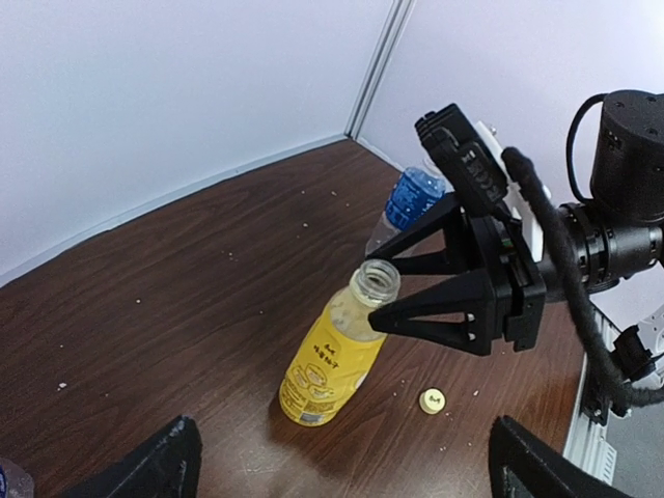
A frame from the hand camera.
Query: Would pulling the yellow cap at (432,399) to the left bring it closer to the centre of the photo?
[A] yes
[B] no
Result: A
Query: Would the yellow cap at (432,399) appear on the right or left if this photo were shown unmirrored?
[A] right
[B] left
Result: A
